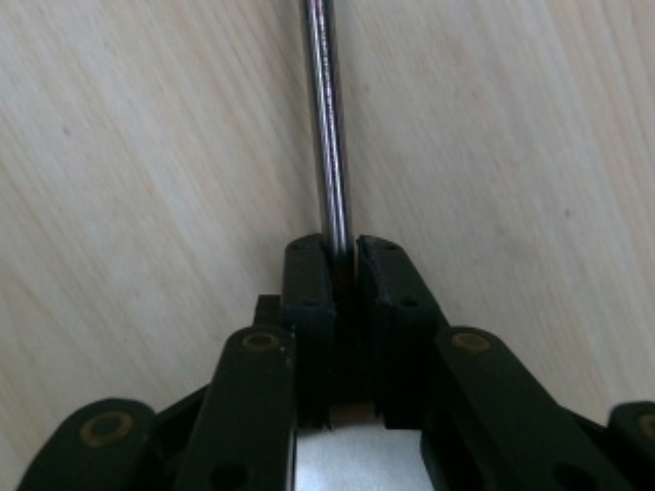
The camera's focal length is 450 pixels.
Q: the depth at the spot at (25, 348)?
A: Maybe 108 mm.
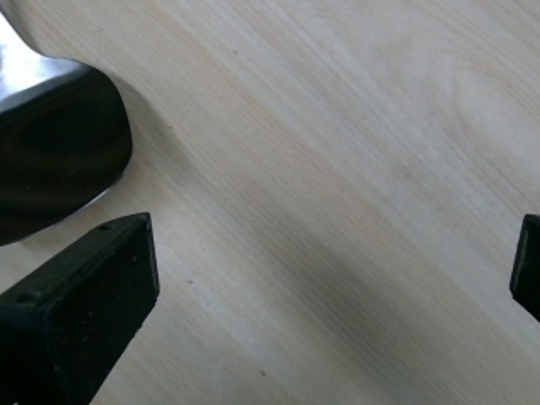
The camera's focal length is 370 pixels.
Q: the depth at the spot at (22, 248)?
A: Maybe 168 mm.
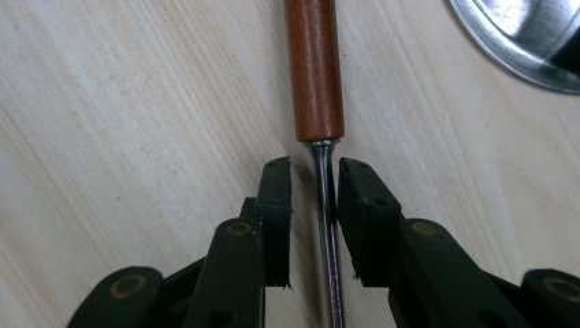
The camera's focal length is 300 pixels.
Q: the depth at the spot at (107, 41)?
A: Maybe 110 mm.
